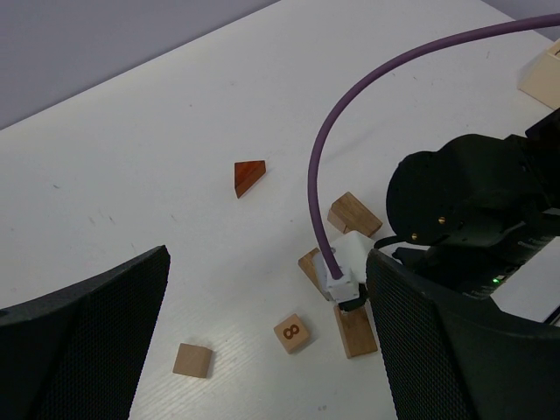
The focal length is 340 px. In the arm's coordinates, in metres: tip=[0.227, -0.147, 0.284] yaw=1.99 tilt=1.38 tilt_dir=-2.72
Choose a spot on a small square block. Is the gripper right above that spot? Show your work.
Small square block: at (290, 332)
Where the gripper would land: (281, 340)
Offset right in the image: about 0.009 m
Offset up in the image: about 0.008 m
Image right, in the arm's axes = (cos(yaw), sin(yaw)) = (cos(1.99), sin(1.99)) = (-0.407, 0.913)
Image up, in the arm's axes = (-sin(yaw), cos(yaw)) = (-0.913, -0.407)
Move = offset right * image right + offset up * image up = 0.009 * (-0.407, 0.913) + 0.008 * (-0.913, -0.407) = (-0.011, 0.005) m
Goal = tip + move = (0.227, -0.147) + (-0.011, 0.005) = (0.216, -0.142) m
Distance to move = sqrt((-0.011)^2 + 0.005^2) = 0.012 m
Lined up (within 0.02 m)? 0.012 < 0.02, so yes
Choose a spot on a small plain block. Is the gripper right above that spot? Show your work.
Small plain block: at (193, 359)
Where the gripper would land: (281, 340)
Offset right in the image: about -0.094 m
Offset up in the image: about -0.020 m
Image right, in the arm's axes = (cos(yaw), sin(yaw)) = (cos(1.99), sin(1.99)) = (-0.407, 0.913)
Image up, in the arm's axes = (-sin(yaw), cos(yaw)) = (-0.913, -0.407)
Move = offset right * image right + offset up * image up = -0.094 * (-0.407, 0.913) + (-0.020) * (-0.913, -0.407) = (0.057, -0.078) m
Goal = tip + move = (0.227, -0.147) + (0.057, -0.078) = (0.284, -0.225) m
Distance to move = sqrt(0.057^2 + (-0.078)^2) = 0.097 m
Lined up (within 0.02 m)? 0.097 >= 0.02, so no
